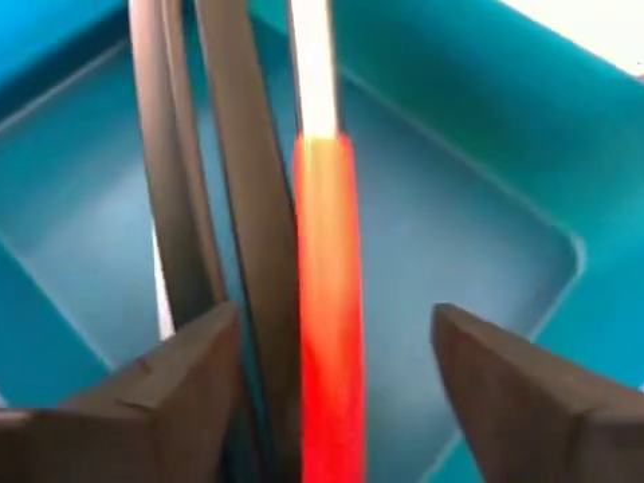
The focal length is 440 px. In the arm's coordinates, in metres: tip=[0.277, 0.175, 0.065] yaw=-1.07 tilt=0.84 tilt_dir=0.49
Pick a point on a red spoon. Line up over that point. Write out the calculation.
Red spoon: at (326, 270)
Where the gripper would land: (336, 326)
Error right in the image ≈ -0.003 m
Error up in the image ≈ 0.014 m
Image right, in the arm's axes = (cos(yaw), sin(yaw)) = (cos(-1.07), sin(-1.07)) = (0.480, -0.877)
Image up, in the arm's axes = (-sin(yaw), cos(yaw)) = (0.877, 0.480)
Move = error right * image right + error up * image up = -0.003 * (0.480, -0.877) + 0.014 * (0.877, 0.480) = (0.011, 0.009) m
Goal = tip + move = (0.277, 0.175) + (0.011, 0.009) = (0.288, 0.184) m
Length of the move = sqrt(0.011^2 + 0.009^2) = 0.014 m
Lined up already (within 0.02 m)? 0.014 < 0.02, so yes
